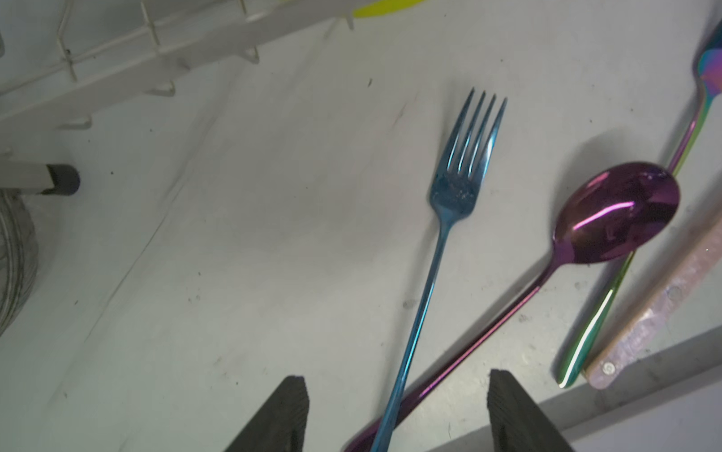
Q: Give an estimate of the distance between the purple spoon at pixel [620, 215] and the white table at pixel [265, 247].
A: roughly 6.6 inches
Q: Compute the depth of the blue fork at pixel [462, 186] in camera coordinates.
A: roughly 5.7 inches
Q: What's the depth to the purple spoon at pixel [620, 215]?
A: roughly 5.0 inches
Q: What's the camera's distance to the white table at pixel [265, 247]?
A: roughly 6.3 inches
